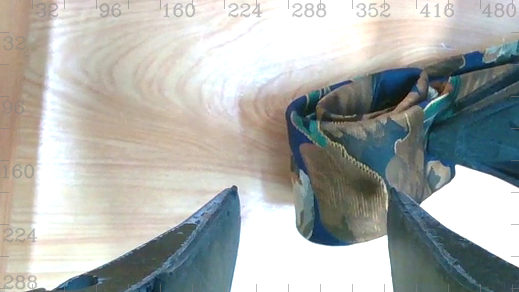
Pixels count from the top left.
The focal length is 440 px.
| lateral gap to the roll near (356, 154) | Right 1.5 cm |
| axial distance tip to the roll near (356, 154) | 1.3 cm |
